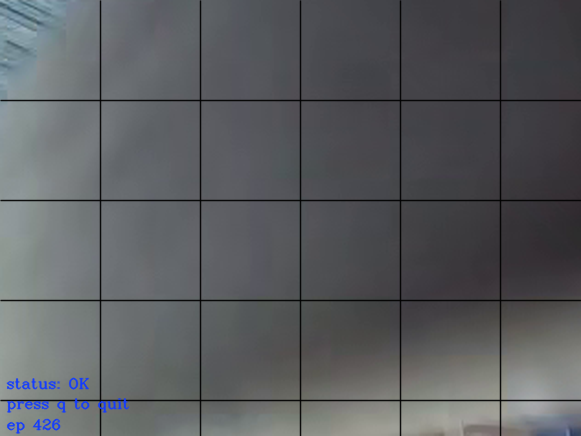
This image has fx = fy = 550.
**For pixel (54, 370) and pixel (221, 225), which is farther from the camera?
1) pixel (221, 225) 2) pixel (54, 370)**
2

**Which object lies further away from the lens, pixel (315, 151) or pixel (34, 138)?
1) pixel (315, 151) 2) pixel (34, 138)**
2

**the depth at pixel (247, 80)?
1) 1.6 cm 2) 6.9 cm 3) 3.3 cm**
2

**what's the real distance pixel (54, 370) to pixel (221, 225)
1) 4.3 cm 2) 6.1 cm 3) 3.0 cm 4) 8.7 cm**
1

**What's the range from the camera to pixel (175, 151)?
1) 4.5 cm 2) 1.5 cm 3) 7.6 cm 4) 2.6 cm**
3

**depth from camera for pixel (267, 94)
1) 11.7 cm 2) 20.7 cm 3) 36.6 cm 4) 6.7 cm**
4

